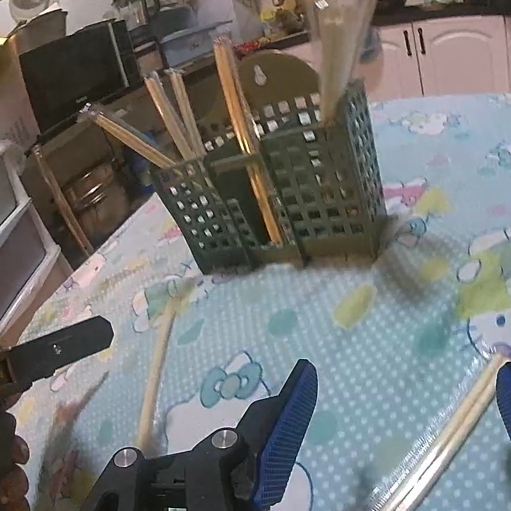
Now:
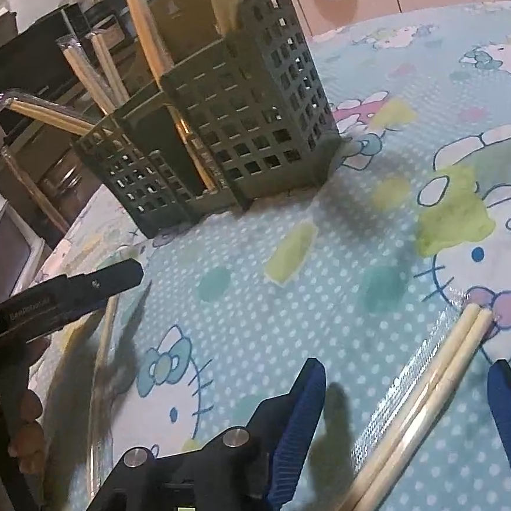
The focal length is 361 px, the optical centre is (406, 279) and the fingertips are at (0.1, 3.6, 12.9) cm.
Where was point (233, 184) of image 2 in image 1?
[300, 241]
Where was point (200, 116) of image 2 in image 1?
[285, 180]
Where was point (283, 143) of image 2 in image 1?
[352, 217]
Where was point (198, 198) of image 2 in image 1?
[263, 247]
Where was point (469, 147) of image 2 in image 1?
[496, 239]
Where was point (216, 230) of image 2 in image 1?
[279, 278]
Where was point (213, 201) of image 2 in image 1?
[277, 252]
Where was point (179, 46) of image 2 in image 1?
[260, 110]
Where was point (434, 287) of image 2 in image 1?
[468, 341]
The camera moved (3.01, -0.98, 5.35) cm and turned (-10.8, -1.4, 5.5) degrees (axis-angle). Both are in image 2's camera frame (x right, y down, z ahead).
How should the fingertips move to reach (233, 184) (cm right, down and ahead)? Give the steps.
Match in image 1: (300, 241)
Lens distortion: too large to triangulate
Depth ≈ 20.3 cm
Right of the camera ≈ -10.9 cm
Down from the camera ≈ -6.0 cm
From the fingertips = (right, down, depth) - fingertips = (-10.9, -6.0, 20.3) - (0.1, 3.6, 12.9) = (-11.0, -9.6, 7.4) cm
Is that point where the fingertips would close? no
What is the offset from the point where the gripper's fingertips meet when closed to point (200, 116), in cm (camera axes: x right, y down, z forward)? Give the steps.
Match in image 1: (285, 180)
Lens distortion: too large to triangulate
Depth ≈ 16.1 cm
Right of the camera ≈ -11.5 cm
Down from the camera ≈ -9.1 cm
From the fingertips = (right, down, depth) - fingertips = (-11.5, -9.1, 16.1) - (0.1, 3.6, 12.9) = (-11.6, -12.7, 3.2) cm
Is that point where the fingertips would close? no
